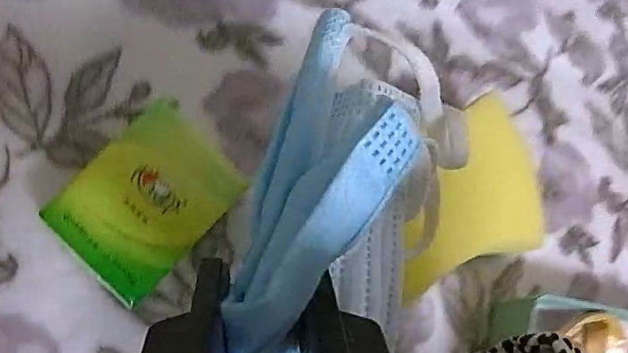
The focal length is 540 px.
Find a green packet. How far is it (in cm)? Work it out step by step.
Position in the image: (157, 188)
Edges: (84, 261), (208, 143)
Size in pixels = √((208 − 84)² + (261 − 143)²) = 171 px
Real size ≈ 6.1 cm
Depth = focal length × real size ÷ size in pixels = 540 × 6.1 ÷ 171 = 19.3 cm
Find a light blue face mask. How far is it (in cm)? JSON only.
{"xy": [339, 159], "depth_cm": 10.4}
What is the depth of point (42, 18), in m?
0.22
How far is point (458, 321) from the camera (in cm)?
22.8
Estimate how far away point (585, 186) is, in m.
0.28
